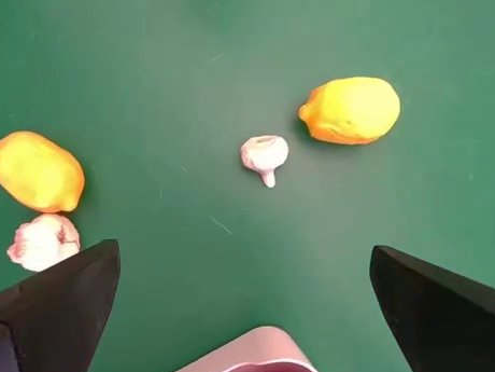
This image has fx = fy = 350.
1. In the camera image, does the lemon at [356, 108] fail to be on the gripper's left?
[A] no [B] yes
B
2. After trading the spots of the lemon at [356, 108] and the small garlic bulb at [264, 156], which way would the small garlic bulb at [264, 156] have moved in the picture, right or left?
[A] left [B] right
B
